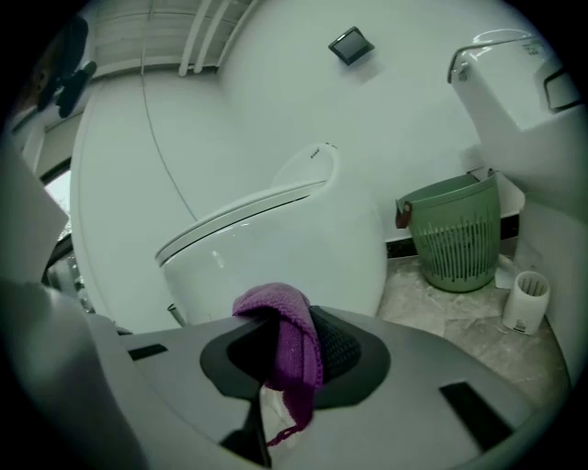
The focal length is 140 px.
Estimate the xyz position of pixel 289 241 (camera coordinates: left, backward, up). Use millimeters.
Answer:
(10, -202, -9)

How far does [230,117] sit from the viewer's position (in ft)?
3.64

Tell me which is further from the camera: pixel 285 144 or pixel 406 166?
pixel 285 144

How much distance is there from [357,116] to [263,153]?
31.40 inches

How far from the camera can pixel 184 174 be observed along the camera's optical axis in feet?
2.62

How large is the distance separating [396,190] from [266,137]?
994 millimetres

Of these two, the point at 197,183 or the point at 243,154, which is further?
the point at 243,154

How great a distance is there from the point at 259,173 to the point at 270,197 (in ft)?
3.81

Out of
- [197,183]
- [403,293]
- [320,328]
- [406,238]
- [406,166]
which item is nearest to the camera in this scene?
[320,328]

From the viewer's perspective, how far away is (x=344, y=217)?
0.868ft

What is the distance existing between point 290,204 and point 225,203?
94.6cm

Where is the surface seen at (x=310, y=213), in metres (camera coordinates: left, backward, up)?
(-0.023, -0.218, 0.035)

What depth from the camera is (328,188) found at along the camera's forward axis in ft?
0.83

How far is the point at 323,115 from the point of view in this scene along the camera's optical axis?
2.067 ft

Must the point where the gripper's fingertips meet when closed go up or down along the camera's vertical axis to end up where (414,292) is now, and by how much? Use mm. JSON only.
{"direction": "down", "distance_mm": 148}

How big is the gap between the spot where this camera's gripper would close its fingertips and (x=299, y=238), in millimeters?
114

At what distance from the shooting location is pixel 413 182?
491 millimetres

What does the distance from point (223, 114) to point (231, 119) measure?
0.11m

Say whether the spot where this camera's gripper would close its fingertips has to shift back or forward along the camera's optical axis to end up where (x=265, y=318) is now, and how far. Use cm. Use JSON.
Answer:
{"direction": "back", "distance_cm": 2.0}

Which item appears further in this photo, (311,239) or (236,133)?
(236,133)

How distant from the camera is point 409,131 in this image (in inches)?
16.29

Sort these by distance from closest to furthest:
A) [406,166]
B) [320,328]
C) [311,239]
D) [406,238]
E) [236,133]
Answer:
[320,328], [311,239], [406,166], [406,238], [236,133]

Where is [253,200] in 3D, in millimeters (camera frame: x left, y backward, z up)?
(58, -178, 47)

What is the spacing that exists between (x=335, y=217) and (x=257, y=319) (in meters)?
0.21

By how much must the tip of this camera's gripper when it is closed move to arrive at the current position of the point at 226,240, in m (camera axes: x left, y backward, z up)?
(0.082, -0.059, 0.046)

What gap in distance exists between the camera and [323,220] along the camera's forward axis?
23.2 cm

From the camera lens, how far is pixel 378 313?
394mm
